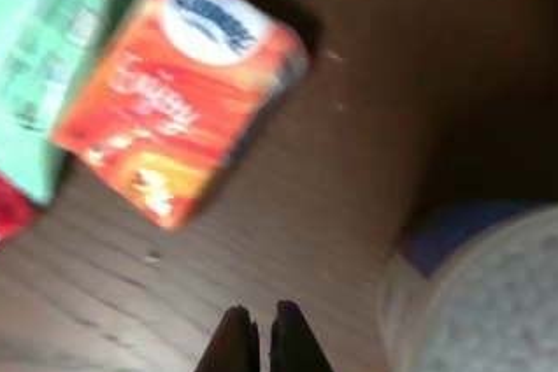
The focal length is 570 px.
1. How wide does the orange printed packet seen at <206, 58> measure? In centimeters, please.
7.2 cm
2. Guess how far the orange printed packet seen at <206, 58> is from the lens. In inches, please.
7.0 in
